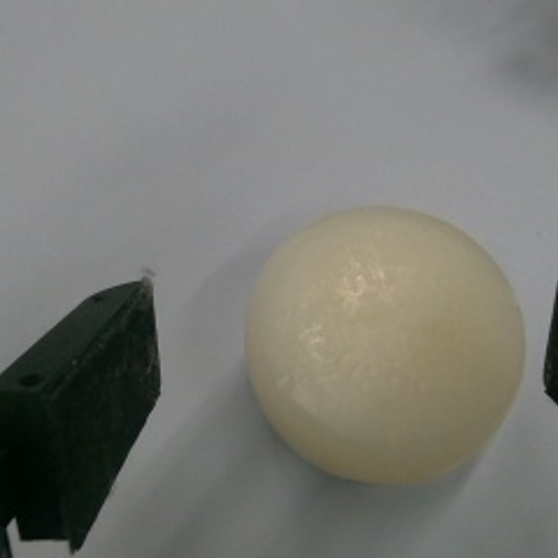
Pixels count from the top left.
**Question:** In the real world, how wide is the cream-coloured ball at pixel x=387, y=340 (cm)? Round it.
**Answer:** 6 cm

